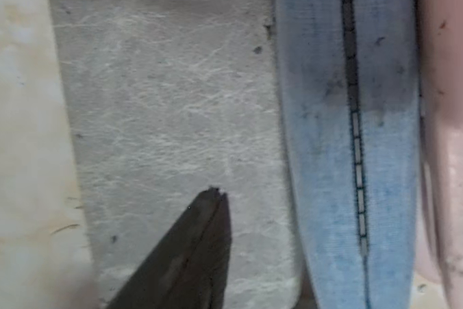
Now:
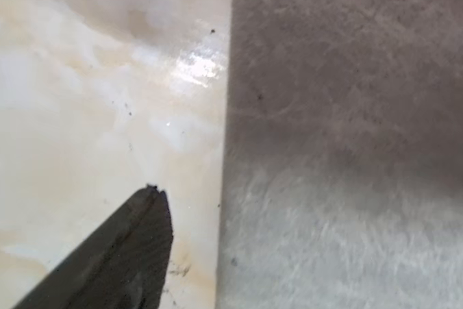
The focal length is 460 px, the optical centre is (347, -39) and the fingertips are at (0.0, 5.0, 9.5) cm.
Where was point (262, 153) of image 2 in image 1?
[78, 51]
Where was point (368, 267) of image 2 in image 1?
[168, 120]
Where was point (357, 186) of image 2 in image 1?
[144, 62]
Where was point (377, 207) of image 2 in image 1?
[162, 75]
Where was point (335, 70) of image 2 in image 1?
out of view
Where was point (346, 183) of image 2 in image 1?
[137, 61]
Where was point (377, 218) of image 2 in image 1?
[163, 82]
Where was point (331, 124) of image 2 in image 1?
[116, 21]
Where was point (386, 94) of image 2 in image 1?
out of view
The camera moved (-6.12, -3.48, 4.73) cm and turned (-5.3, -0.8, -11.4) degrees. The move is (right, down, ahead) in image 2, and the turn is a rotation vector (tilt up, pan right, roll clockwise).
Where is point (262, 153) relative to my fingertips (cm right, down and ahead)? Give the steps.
In image 1: (78, 51)
Lens distortion: small
Corrected for the turn = (78, 51) rotated by (5.3, 0.8, 11.4) degrees = (81, -46)
Shift in y = -46 - 153 = -199 px
Pixels from centre = -46 - (-39) = -7 px
Depth = (focal length * move down - pixels from centre * move ahead) / shift = (460 * (-3.48) - (-7) * 4.73) / (-199) = (-1600.8 - (-33.11)) / (-199) = -1567.69 / (-199) = 7.9 cm
Right of the camera ≈ -1.5 cm
Down from the camera ≈ 3.1 cm
Offset = (right, down, depth) - fingertips = (-1.5, 3.1, 7.9) - (0.0, 5.0, 9.5) = (-1.5, -1.9, -1.6) cm
Between the fingers? no
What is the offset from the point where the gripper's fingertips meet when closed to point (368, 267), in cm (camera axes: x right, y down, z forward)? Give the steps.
In image 1: (168, 120)
Lens distortion: small
Corrected for the turn = (168, 120) rotated by (5.3, 0.8, 11.4) degrees = (157, 37)
Shift in y = 37 - 267 = -230 px
Pixels from centre = 37 - (-39) = 76 px
Depth = (focal length * move down - pixels from centre * move ahead) / shift = (460 * (-3.48) - 76 * 4.73) / (-230) = (-1600.8 - 359.48) / (-230) = -1960.28 / (-230) = 8.5 cm
Right of the camera ≈ 0.4 cm
Down from the camera ≈ 5.3 cm
Offset = (right, down, depth) - fingertips = (0.4, 5.3, 8.5) - (0.0, 5.0, 9.5) = (0.4, 0.3, -1.0) cm
Between the fingers? yes
